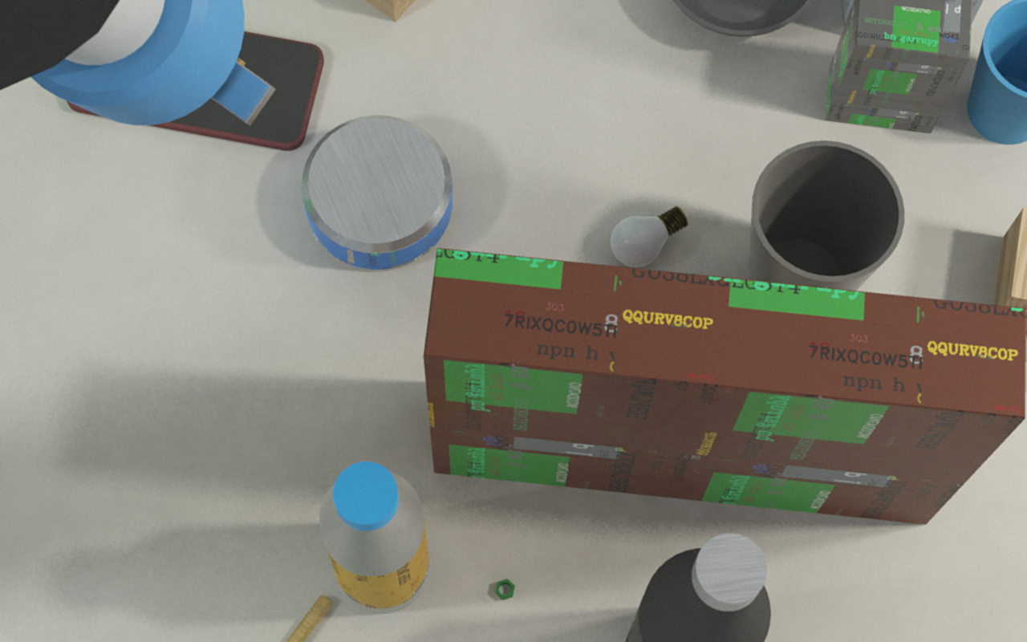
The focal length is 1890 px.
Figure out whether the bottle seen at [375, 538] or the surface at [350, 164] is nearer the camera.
the bottle seen at [375, 538]
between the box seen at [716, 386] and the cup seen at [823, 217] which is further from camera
the cup
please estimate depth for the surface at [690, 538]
103.6 cm
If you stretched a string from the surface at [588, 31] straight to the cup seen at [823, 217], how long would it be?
18.9 cm
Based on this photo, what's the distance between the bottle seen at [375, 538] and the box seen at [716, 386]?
17.7 cm
